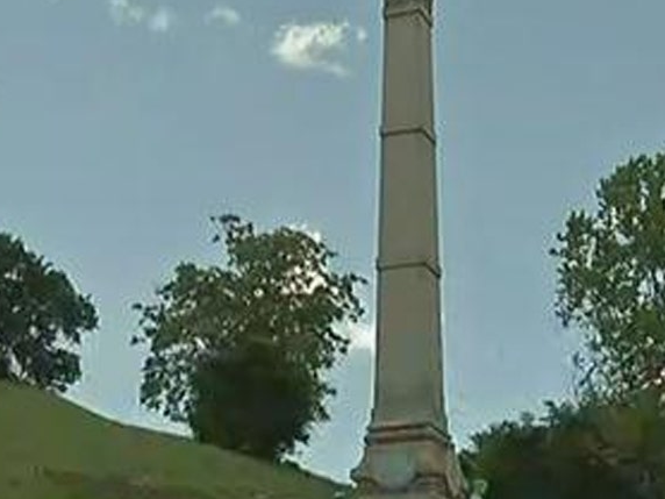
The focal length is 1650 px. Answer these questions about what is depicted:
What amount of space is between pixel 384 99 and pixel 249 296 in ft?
115

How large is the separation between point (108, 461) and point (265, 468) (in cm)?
635

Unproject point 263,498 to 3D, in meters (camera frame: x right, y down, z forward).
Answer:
(-1.88, 6.79, 45.18)

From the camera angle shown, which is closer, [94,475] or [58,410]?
[94,475]

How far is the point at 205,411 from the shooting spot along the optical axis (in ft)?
187

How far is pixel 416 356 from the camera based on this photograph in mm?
22724

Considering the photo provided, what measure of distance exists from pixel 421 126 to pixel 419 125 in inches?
1.9

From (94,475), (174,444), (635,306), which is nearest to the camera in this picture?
(635,306)

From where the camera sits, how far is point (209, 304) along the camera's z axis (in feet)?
193

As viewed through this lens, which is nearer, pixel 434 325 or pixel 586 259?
pixel 434 325

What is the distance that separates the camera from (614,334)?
119ft

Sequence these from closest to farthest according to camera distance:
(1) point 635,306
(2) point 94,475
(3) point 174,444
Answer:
1. (1) point 635,306
2. (2) point 94,475
3. (3) point 174,444

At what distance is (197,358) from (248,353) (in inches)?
120

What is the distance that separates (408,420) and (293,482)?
1105 inches

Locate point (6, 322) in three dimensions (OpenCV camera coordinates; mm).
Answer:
(-15743, 3536, 80301)

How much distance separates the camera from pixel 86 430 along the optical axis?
5169cm

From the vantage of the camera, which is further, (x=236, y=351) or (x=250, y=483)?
(x=236, y=351)

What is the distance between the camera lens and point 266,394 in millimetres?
57368

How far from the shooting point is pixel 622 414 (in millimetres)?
35149

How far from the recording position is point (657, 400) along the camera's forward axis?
116 feet

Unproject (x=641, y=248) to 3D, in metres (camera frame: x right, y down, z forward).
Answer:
(6.91, -0.02, 36.68)

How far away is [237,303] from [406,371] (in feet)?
118

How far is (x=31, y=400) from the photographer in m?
55.8
